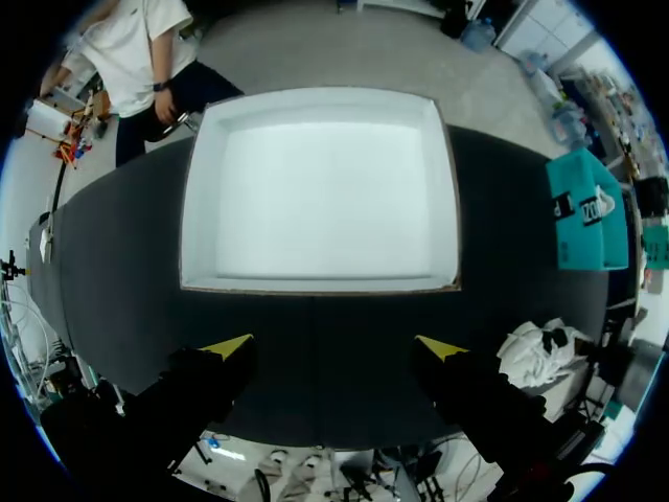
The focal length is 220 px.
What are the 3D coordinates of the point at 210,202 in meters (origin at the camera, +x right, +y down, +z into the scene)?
(-0.209, -0.090, 0.319)

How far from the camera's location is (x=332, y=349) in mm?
350

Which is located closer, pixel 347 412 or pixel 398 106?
pixel 398 106

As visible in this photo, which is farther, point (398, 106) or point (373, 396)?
point (373, 396)

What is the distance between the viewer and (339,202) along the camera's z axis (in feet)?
1.14

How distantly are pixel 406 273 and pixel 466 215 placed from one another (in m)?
0.16

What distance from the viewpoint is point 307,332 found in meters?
0.35

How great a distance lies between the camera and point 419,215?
1.139 feet

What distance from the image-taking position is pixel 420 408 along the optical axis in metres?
0.35

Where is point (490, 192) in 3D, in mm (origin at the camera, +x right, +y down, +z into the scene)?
(311, -127, 350)

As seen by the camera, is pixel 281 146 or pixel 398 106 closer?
pixel 398 106

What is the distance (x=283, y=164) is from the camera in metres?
0.35

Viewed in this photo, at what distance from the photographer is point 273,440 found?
0.35 metres

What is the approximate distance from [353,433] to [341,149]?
55.3cm

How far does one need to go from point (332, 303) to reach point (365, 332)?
0.239ft

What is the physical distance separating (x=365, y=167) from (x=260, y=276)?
25.0 cm

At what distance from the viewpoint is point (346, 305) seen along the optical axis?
0.35 metres

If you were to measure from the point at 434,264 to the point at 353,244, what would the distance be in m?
0.13

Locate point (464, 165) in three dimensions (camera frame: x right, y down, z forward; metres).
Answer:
(0.251, -0.176, 0.350)

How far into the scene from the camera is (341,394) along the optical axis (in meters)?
0.35

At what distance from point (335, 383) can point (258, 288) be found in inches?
8.95
